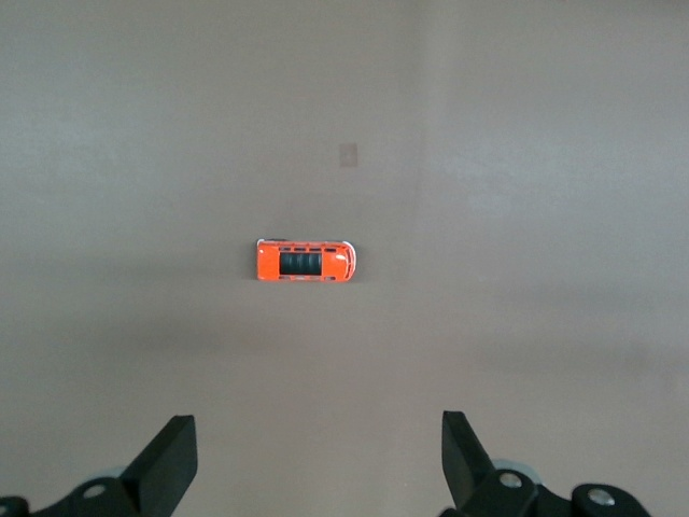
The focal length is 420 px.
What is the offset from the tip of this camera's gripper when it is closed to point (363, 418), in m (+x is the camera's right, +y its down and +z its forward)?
(0.032, 0.157, 0.425)

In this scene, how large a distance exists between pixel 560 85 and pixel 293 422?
0.579 m

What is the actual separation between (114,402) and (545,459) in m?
0.622

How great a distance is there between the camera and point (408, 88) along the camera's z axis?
0.530 meters

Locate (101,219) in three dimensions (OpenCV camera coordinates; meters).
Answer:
(-0.313, -0.056, 0.527)

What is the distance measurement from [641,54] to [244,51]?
51.3 centimetres

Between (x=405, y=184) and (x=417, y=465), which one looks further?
(x=417, y=465)

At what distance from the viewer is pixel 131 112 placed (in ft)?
1.681

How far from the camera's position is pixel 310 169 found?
0.537 metres

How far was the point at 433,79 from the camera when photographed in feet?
1.742

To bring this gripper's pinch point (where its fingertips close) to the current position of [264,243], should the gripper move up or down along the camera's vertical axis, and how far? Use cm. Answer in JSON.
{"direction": "up", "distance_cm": 8.6}

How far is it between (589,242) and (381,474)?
17.37 inches

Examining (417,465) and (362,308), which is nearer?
(362,308)

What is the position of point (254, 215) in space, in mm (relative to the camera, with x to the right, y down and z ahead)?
(-121, -61, 540)

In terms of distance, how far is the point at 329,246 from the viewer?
508 mm

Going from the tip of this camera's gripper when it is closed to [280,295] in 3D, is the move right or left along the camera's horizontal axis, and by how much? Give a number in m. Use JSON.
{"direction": "left", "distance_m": 0.080}

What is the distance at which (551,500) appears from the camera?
103mm

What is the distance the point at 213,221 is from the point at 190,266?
0.221 ft

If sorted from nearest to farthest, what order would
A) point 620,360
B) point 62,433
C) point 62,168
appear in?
point 62,168, point 62,433, point 620,360

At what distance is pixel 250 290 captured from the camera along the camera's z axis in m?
0.553

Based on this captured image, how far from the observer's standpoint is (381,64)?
0.524 metres

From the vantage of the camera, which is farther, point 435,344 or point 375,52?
point 435,344

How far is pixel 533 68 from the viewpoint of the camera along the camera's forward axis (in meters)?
0.537

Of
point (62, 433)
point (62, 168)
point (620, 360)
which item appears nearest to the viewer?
point (62, 168)

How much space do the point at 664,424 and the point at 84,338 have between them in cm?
84.1

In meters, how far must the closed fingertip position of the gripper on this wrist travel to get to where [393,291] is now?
0.409

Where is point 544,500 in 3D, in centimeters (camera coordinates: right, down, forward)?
(4.8, 5.8, 10.1)
